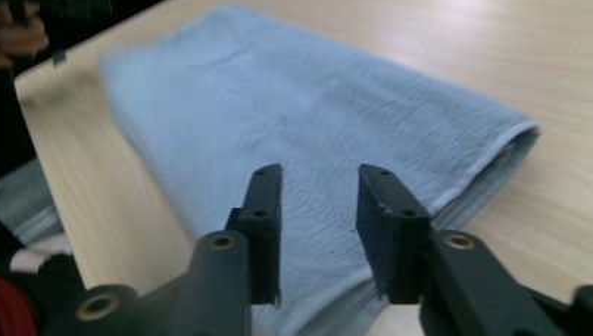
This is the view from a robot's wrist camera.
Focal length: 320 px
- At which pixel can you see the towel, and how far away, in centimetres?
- (290, 120), 27 centimetres
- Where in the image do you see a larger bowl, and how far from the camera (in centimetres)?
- This photo doesn't show any larger bowl.
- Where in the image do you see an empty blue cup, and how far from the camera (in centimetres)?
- There isn't an empty blue cup in this view.
